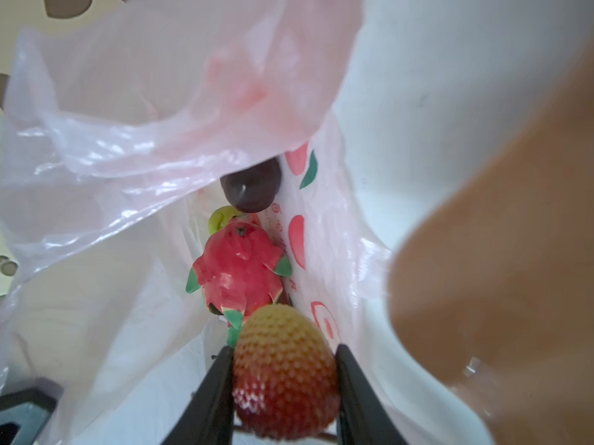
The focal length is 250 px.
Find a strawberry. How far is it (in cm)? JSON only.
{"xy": [286, 390], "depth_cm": 7.0}
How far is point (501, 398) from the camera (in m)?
0.11
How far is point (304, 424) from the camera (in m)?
0.07
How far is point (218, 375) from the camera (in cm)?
7.6
